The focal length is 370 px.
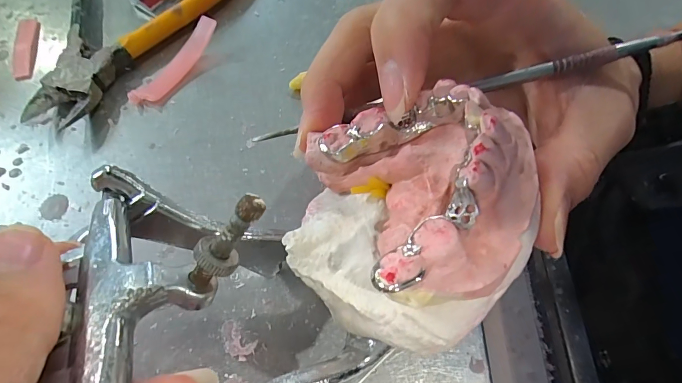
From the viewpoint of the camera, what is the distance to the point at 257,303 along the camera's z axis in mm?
137

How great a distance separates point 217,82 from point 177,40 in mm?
33

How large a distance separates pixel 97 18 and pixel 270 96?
0.10m

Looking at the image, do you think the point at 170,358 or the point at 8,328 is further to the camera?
the point at 170,358

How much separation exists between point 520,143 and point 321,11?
5.88 inches

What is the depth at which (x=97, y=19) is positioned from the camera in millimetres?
195

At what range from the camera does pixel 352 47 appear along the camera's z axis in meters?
0.12

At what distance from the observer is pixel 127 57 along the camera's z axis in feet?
0.58

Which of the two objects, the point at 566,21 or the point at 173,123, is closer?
the point at 566,21

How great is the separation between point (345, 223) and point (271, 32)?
0.429 feet

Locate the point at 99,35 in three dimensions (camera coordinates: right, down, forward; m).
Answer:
(-0.124, -0.080, 0.191)

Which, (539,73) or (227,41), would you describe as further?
(227,41)

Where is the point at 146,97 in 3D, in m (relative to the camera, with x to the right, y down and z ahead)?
(-0.089, -0.043, 0.170)

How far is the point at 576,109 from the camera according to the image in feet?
0.39

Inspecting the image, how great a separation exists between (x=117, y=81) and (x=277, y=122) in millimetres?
81

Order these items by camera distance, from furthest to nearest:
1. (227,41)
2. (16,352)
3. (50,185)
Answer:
1. (227,41)
2. (50,185)
3. (16,352)

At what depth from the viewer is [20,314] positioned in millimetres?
65

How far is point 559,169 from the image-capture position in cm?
10.0

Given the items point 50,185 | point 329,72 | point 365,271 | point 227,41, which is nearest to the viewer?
point 365,271

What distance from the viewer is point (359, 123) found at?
105 mm

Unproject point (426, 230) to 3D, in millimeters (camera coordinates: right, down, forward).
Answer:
(19, 8, 81)

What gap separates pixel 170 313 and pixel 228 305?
0.81 inches

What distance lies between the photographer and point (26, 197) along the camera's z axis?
0.15m
